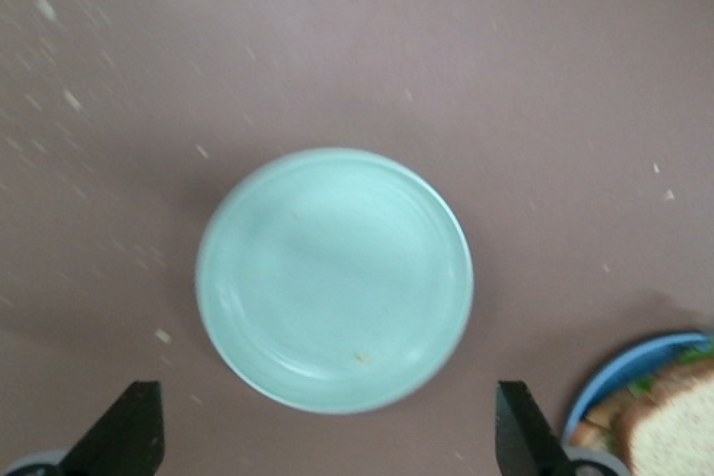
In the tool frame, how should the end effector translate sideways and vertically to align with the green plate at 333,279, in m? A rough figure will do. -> Move the gripper 0.02 meters left and 0.04 meters down.
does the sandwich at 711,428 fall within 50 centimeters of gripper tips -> Yes
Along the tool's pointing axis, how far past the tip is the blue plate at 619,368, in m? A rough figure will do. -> I'd say 0.28 meters.
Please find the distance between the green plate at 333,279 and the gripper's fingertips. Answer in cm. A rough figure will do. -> 27 centimeters, roughly.
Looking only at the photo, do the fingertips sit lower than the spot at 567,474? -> No.
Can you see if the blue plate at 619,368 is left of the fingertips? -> No
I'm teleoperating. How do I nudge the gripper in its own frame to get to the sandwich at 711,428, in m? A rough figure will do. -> Measured from the fingertips in the end effector's frame, the sandwich at 711,428 lies 0.25 meters right, 0.13 meters down and 0.22 meters forward.
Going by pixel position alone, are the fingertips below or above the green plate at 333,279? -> The fingertips appear below the green plate at 333,279 in the shot.
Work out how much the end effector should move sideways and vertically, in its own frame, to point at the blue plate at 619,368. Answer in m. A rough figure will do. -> In the gripper's own frame, pointing the fingers straight at the blue plate at 619,368 calls for a shift of 0.21 meters right and 0.11 meters down.
